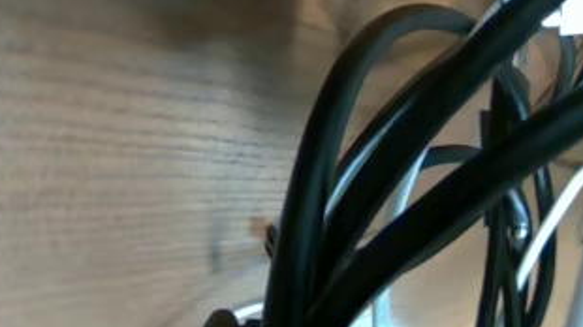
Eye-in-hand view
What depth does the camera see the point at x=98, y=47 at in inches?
3.5 in

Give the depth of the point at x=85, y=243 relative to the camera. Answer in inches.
5.0 in

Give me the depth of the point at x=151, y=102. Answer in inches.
4.2 in

